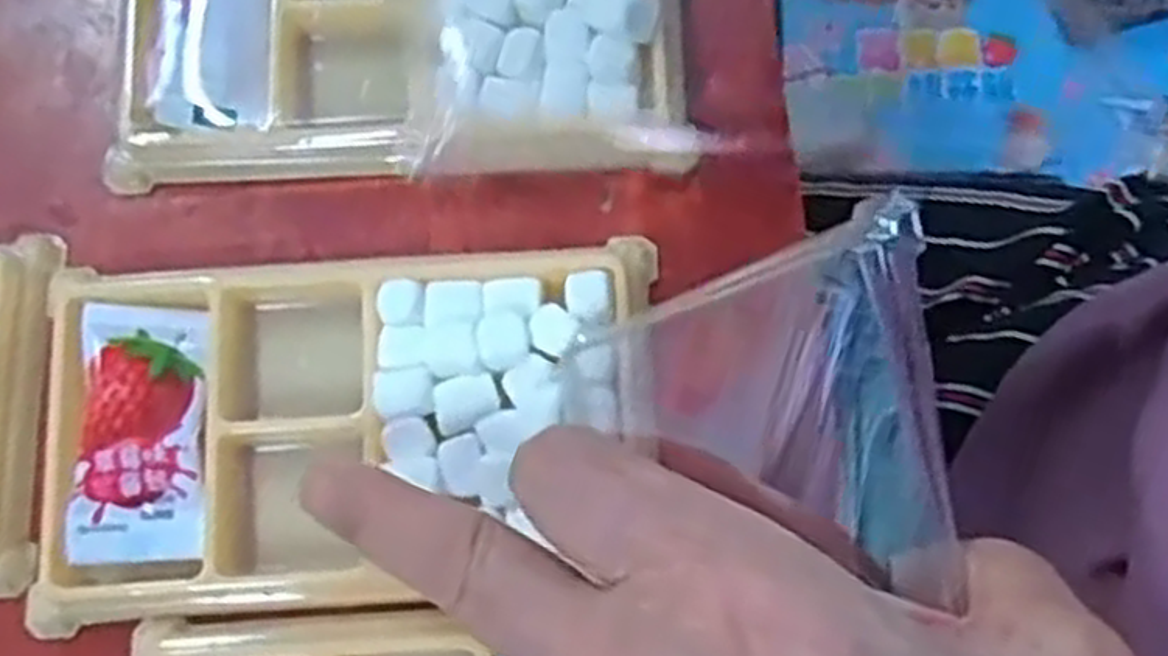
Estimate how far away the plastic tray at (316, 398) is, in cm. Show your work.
Edge pixels: (52, 328), (651, 296)
Actual size ≈ 13.2 cm
Apparent size = √((651 - 52)² + (328 - 296)²) = 600 px
Focal length ≈ 1160 px
Depth = focal length × actual size / apparent size = 1160 × 13.2 / 600 = 25.5 cm
